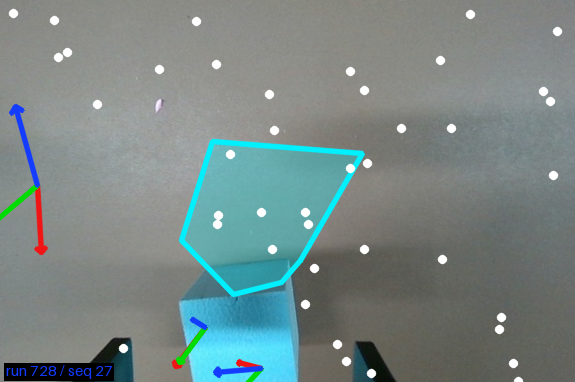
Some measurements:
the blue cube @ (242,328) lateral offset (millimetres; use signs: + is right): -3
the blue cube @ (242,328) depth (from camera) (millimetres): 207
